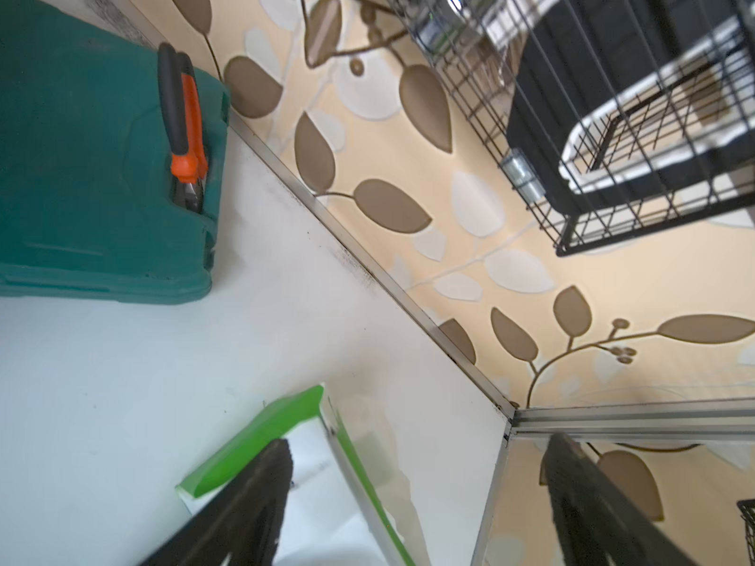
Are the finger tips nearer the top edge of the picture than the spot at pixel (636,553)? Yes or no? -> Yes
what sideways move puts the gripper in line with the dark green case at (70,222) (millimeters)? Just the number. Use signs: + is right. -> -278
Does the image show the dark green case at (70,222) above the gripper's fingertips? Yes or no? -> Yes
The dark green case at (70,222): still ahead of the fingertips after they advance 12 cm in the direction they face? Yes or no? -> Yes
